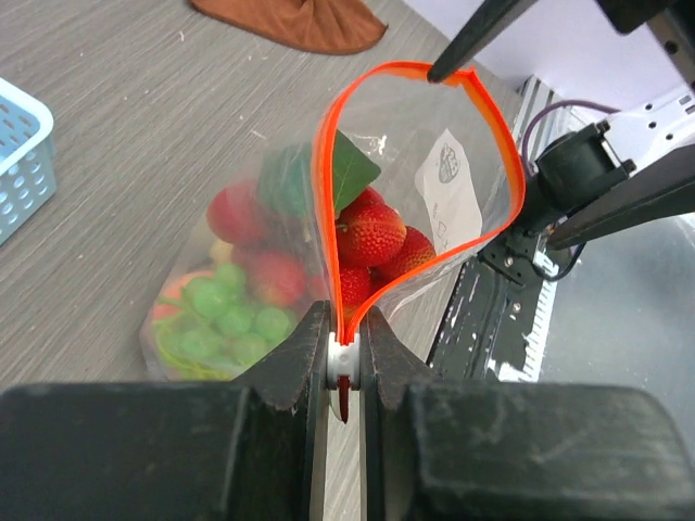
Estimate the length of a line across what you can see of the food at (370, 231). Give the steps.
True size ≈ 3.2 cm
Endpoints: (369, 207), (372, 265)
Apparent size = √((372 − 369)² + (265 − 207)²) = 58 px
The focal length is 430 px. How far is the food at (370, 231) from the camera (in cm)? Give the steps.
Depth = focal length × true size ÷ apparent size = 430 × 3.2 ÷ 58 = 23.7 cm
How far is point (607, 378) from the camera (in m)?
0.514
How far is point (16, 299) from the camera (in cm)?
30.3
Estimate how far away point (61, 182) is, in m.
0.345
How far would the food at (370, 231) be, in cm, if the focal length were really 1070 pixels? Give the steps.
Depth = focal length × true size ÷ apparent size = 1070 × 3.2 ÷ 58 = 59.0 cm
